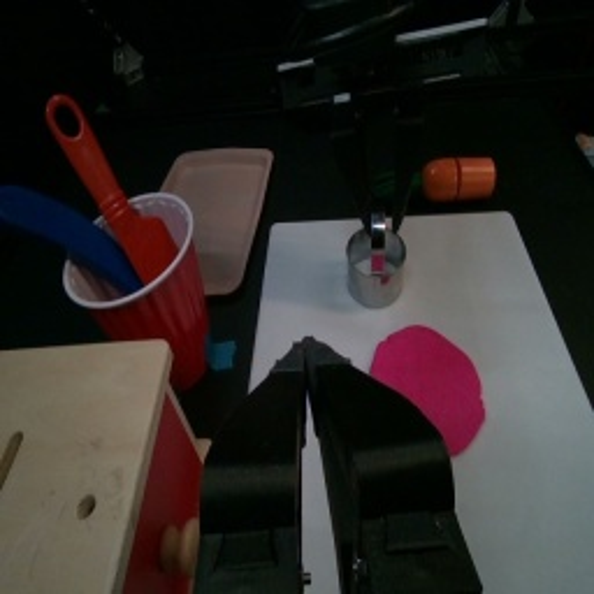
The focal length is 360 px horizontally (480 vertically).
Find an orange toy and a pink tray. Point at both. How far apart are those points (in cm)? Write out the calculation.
Orange toy: pixel (462, 179), depth ~ 36.7 cm
Pink tray: pixel (221, 198), depth ~ 45.1 cm
Gap across the image ~ 26.3 cm
Depth gap = 45.1 - 36.7 = 8.4 cm
Straight-line distance = sqrt(gap across the image**2 + depth gap**2) = sqrt(26.3**2 + 8.4**2) = 27.6 cm
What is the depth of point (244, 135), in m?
0.528
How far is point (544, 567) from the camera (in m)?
0.211
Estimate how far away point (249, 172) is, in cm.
47.3
